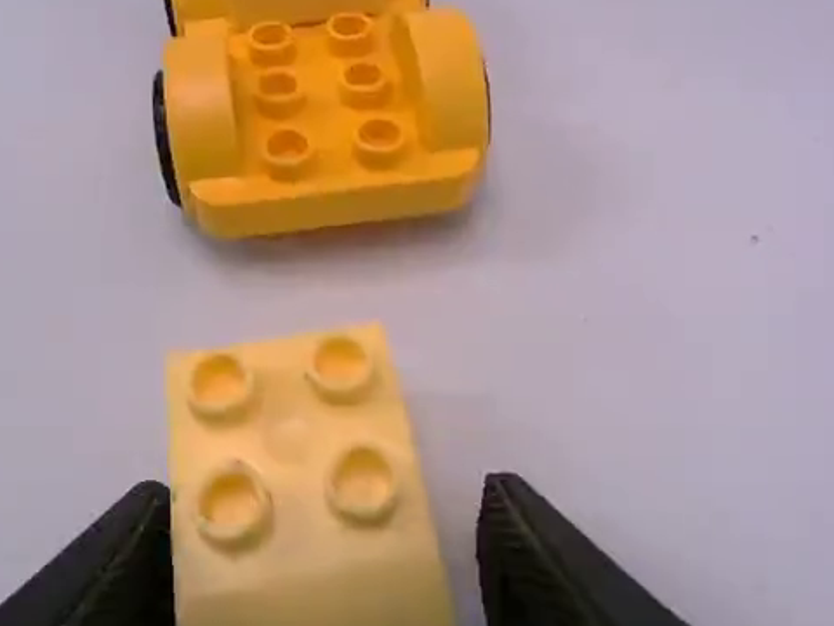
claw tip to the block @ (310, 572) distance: 0.017 meters
